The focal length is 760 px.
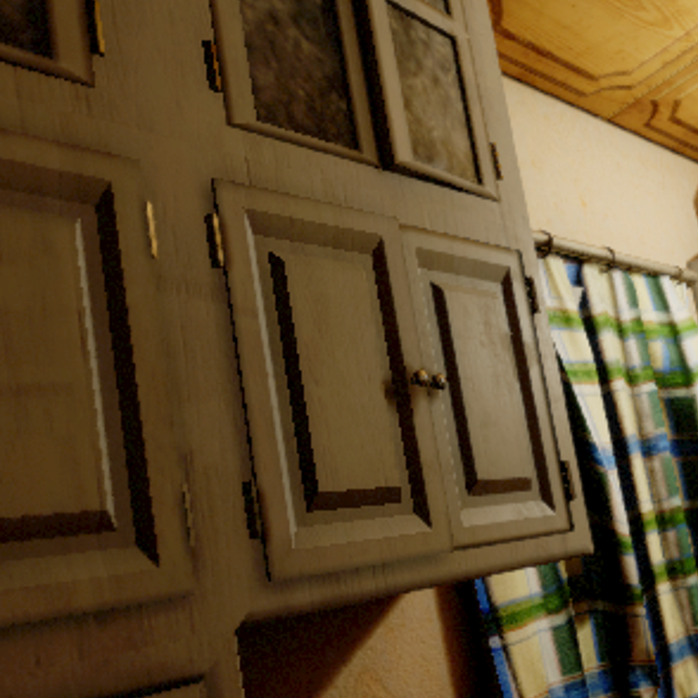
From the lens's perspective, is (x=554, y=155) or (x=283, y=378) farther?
(x=554, y=155)

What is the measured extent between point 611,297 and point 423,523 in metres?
1.40

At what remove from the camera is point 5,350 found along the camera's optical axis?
0.79 m

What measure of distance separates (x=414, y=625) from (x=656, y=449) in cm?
95

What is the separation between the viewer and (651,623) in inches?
71.7

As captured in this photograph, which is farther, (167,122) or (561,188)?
(561,188)

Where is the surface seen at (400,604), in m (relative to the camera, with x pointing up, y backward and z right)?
(-0.53, -1.51, 0.11)

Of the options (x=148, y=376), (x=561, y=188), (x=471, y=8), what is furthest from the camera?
(x=561, y=188)

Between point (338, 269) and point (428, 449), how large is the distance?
0.86 feet

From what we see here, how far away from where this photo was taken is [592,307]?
2097 mm

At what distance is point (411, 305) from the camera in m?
1.09

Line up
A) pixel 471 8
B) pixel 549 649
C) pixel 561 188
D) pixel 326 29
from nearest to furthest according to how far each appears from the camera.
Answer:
pixel 326 29 < pixel 471 8 < pixel 549 649 < pixel 561 188

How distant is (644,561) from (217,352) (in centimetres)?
144

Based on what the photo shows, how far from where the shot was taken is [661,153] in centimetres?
273

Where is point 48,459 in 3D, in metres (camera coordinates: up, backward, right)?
(-0.11, -0.77, -0.27)

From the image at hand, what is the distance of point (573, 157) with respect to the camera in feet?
7.81

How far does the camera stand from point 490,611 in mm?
1531

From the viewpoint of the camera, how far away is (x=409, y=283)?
111 cm

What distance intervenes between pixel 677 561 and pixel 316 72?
157 cm

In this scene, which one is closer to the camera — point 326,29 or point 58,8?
point 58,8

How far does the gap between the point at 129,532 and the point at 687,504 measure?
5.90ft

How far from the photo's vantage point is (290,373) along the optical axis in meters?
0.96

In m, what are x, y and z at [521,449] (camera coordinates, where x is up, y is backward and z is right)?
(-0.16, -1.13, 0.27)
